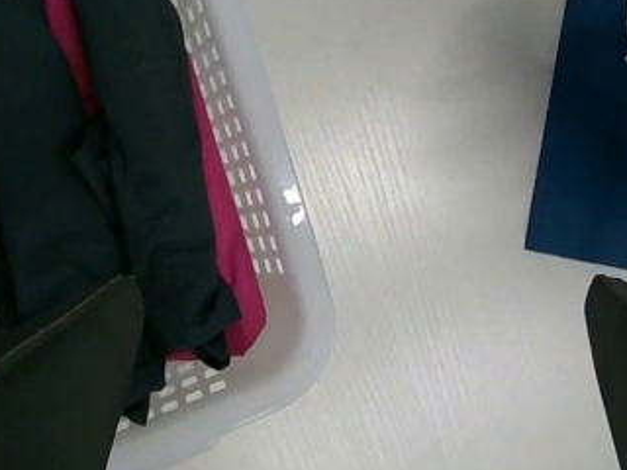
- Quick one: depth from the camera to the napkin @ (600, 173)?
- 454mm
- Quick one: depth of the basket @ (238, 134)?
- 320mm
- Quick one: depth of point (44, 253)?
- 296mm
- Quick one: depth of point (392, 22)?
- 422mm
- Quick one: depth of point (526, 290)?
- 448mm
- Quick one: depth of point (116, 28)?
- 305mm
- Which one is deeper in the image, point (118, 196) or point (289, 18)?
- point (289, 18)
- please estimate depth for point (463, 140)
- 435mm
